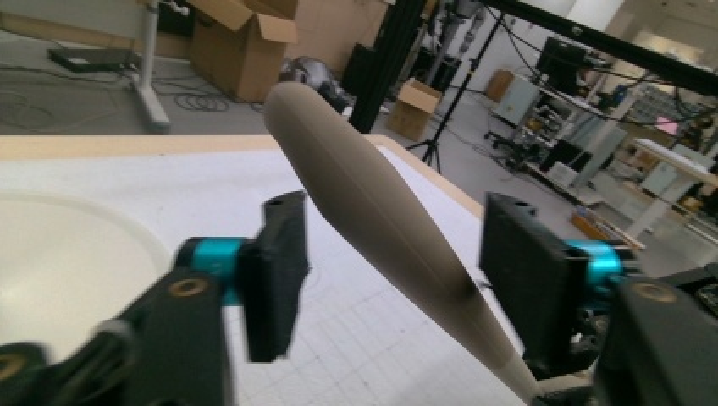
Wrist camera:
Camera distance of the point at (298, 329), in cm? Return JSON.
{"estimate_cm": 29.1}

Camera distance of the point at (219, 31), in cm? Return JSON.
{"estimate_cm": 210.2}

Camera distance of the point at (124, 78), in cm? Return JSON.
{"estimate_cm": 188.8}

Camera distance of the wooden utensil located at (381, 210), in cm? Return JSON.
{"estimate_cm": 8.9}

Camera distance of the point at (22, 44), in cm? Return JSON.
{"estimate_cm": 178.4}

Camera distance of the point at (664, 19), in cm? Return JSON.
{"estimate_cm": 392.2}

